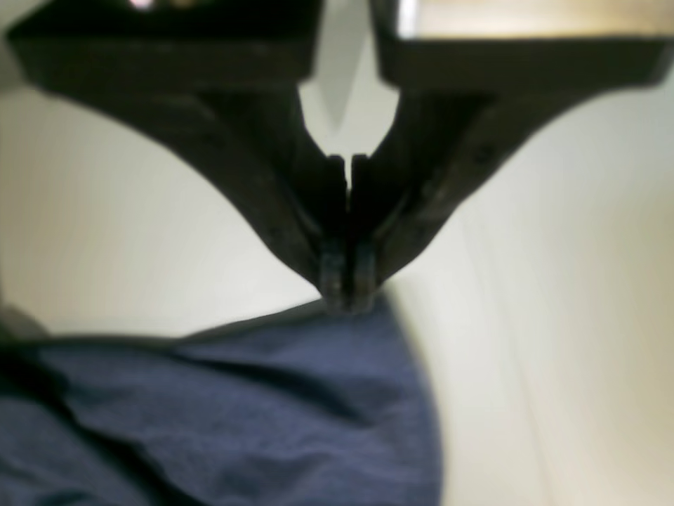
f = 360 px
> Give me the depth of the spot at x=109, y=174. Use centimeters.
It's 22.1 cm away.
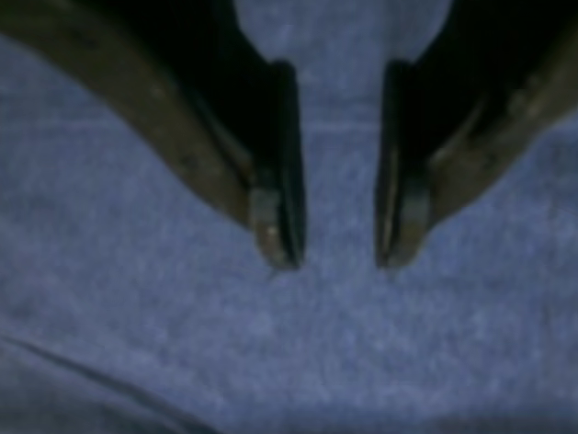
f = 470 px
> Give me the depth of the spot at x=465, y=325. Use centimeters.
It's 18.5 cm away.
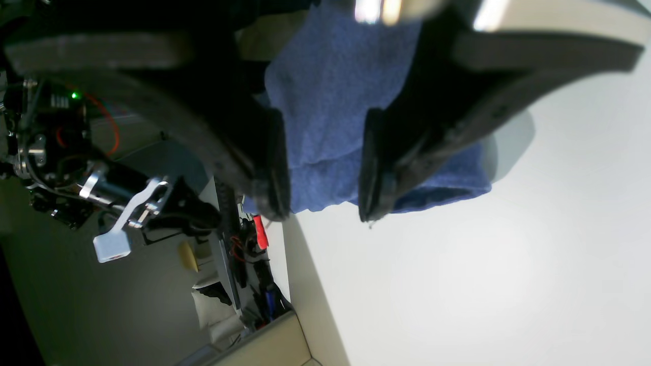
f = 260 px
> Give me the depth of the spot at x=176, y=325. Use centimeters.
It's 269.3 cm away.
